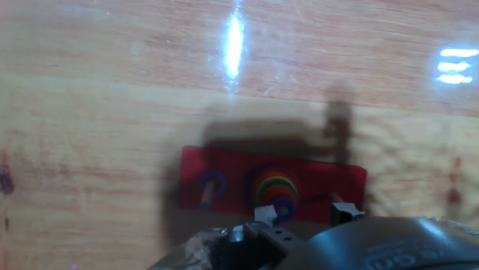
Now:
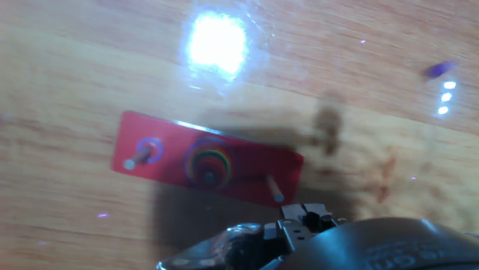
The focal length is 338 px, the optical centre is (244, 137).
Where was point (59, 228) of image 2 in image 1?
out of view
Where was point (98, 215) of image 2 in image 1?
out of view
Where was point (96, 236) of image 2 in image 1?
out of view
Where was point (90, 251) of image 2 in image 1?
out of view
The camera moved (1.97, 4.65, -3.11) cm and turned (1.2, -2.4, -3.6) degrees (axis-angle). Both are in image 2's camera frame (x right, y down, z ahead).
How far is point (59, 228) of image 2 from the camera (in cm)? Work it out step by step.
Match in image 1: out of view, so can't triangulate
Depth ≈ 38.0 cm
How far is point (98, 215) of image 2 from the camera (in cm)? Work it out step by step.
Match in image 1: out of view, so can't triangulate
Depth ≈ 37.8 cm
